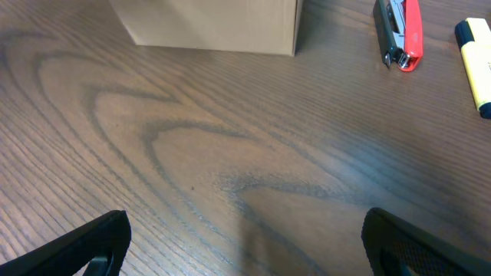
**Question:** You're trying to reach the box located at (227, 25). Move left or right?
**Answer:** Left

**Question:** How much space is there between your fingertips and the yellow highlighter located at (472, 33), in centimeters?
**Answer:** 29.8 centimeters

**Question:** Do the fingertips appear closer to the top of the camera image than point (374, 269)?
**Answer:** Yes

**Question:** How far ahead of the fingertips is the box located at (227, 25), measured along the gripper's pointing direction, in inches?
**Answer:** 7.8 inches

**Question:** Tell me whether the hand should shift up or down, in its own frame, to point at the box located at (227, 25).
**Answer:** Up

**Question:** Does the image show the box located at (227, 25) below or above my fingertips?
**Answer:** Above

